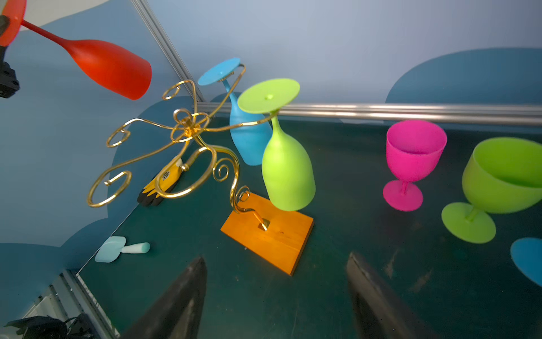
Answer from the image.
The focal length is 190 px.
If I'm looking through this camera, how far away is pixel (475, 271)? 0.315 m.
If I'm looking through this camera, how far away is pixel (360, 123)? 0.605 m.
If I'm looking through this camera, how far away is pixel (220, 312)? 0.390 m.
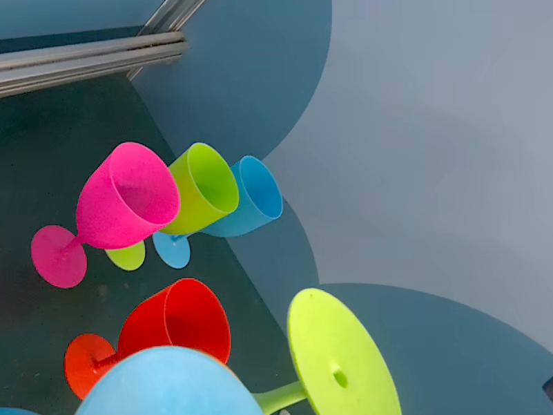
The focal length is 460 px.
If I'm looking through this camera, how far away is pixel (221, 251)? 0.770 m.
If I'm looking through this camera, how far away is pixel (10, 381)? 0.381 m.
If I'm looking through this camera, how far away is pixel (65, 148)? 0.572 m.
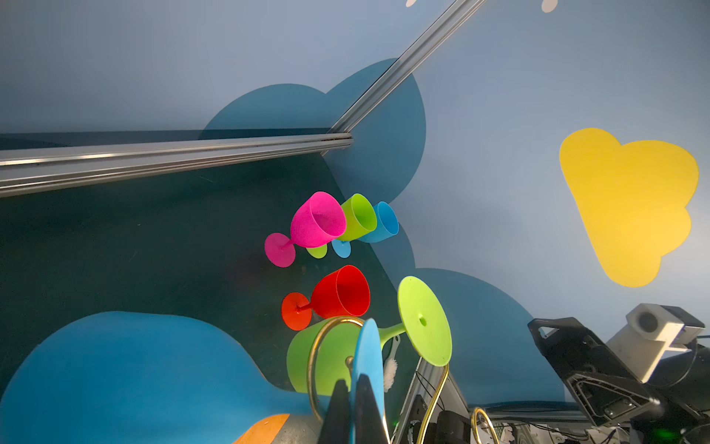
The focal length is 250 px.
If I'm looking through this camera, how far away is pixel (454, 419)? 0.580 m.
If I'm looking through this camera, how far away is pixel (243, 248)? 0.477 m.
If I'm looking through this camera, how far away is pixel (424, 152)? 0.682 m.
